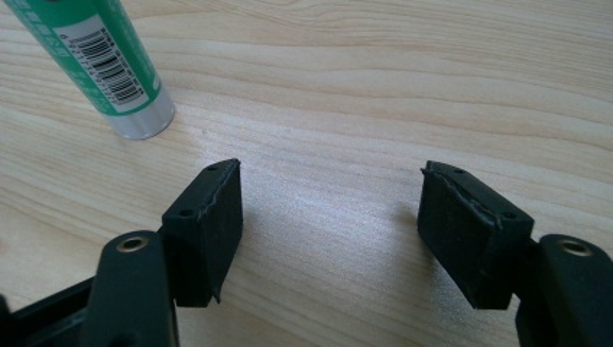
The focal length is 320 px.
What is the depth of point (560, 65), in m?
0.146
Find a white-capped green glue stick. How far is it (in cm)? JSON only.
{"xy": [81, 29], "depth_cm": 8.3}
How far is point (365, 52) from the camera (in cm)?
14.8
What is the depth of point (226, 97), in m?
0.134
